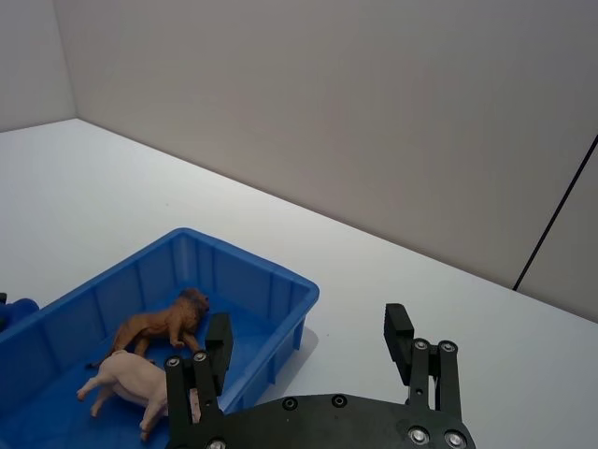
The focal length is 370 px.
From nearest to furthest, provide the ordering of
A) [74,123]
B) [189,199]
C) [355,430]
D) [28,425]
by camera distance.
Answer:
[355,430], [28,425], [189,199], [74,123]

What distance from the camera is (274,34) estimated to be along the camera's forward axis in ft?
1.74

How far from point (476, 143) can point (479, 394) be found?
285 millimetres

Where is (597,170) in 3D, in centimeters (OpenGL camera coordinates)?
(32.7, 5.9, -39.7)

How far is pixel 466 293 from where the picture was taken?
0.48 meters

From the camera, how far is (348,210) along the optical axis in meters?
0.59

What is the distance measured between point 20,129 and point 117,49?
0.28m

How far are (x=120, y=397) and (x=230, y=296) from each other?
144 mm

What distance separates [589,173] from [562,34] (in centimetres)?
15.0

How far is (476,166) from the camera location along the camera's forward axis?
462 mm

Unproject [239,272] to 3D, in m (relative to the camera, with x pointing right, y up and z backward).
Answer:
(-0.061, -0.050, -0.388)

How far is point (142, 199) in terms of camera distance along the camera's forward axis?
1.946ft

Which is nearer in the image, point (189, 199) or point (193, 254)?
point (193, 254)

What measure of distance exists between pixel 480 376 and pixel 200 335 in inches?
11.30

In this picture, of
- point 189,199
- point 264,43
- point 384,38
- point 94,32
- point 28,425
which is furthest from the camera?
point 94,32

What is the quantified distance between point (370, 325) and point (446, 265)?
177 millimetres

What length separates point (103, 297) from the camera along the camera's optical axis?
13.13 inches

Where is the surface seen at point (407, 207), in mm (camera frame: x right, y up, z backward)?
(160, 26, -535)

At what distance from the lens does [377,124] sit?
19.97 inches

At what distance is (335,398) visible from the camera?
117mm

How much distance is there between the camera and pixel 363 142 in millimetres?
528

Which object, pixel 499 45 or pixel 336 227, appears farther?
pixel 336 227
